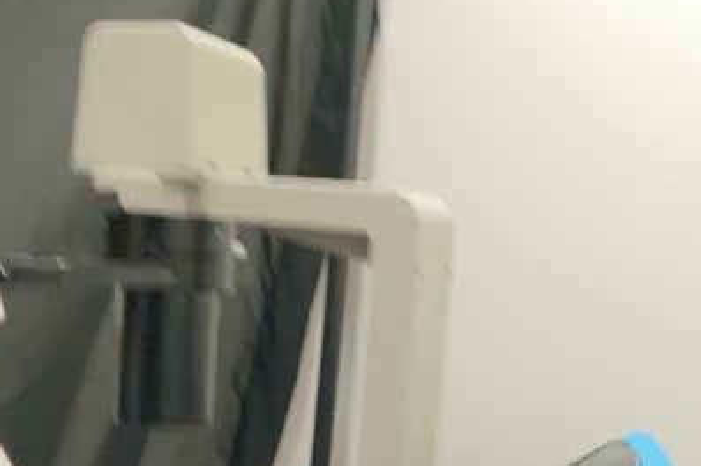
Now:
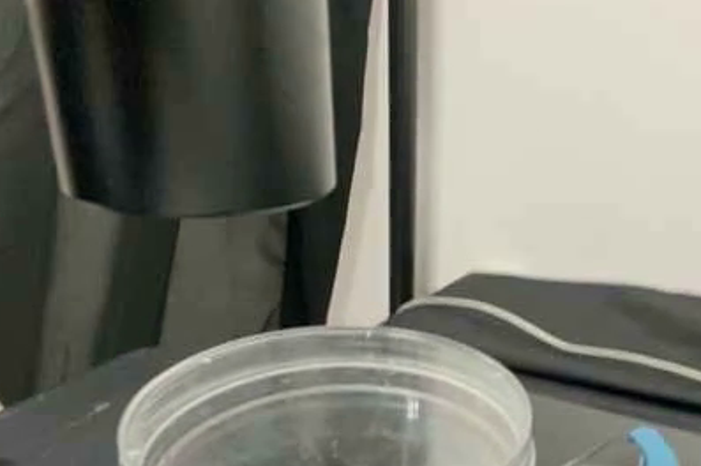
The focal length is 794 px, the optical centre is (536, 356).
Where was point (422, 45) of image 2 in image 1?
[346, 337]
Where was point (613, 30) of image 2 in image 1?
[475, 334]
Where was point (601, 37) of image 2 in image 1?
[467, 338]
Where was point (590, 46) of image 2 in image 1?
[460, 344]
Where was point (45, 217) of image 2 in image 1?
[49, 448]
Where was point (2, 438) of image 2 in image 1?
out of view
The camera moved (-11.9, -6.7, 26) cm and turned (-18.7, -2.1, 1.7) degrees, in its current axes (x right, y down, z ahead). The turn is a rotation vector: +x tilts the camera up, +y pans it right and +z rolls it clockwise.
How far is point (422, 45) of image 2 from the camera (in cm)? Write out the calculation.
Same point in image 1: (346, 337)
Lens distortion: small
With the camera's turn undone = (346, 337) rotated by (18.7, 2.1, -1.7) degrees = (361, 73)
Shift in x = 361 - 422 = -61 px
Pixels from centre = 361 - 536 = -175 px
Depth = (focal length * move right - pixels from centre * move ahead) / shift = (794 * (-11.9) - (-175) * 26) / (-61) = (-9448.6 - (-4550)) / (-61) = -4898.6 / (-61) = 80.3 cm
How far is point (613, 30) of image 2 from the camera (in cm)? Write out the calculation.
Same point in image 1: (475, 334)
Lens distortion: small
With the camera's turn undone = (475, 334) rotated by (18.7, 2.1, -1.7) degrees = (497, 64)
Shift in x = 497 - 613 = -116 px
Pixels from centre = 497 - 536 = -39 px
Depth = (focal length * move right - pixels from centre * move ahead) / shift = (794 * (-11.9) - (-39) * 26) / (-116) = (-9448.6 - (-1014)) / (-116) = -8434.6 / (-116) = 72.7 cm
